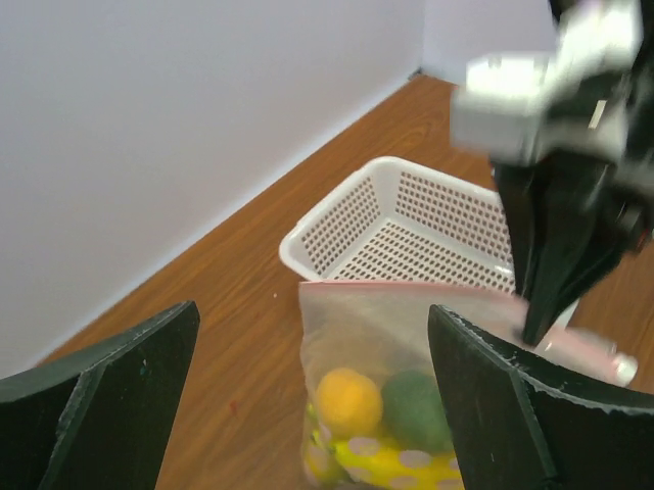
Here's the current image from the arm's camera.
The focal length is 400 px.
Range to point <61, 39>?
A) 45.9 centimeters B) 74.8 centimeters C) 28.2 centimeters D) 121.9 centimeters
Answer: A) 45.9 centimeters
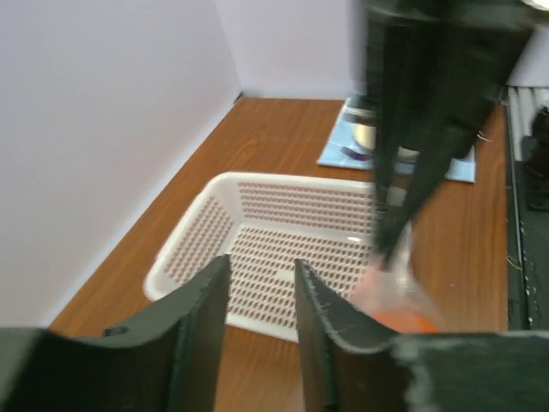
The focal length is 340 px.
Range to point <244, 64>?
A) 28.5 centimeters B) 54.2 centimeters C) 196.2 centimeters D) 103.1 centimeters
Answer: D) 103.1 centimeters
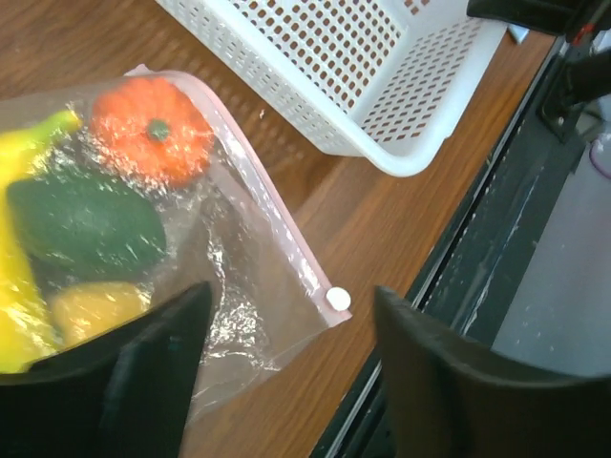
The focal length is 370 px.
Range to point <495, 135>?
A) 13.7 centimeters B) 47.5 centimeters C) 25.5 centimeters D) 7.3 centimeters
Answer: B) 47.5 centimeters
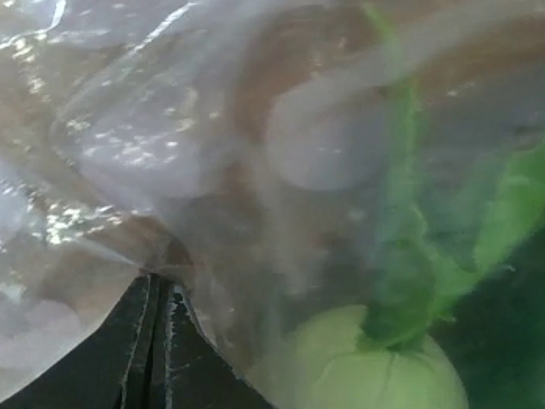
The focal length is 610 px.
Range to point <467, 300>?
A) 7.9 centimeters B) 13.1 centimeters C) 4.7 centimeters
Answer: B) 13.1 centimeters
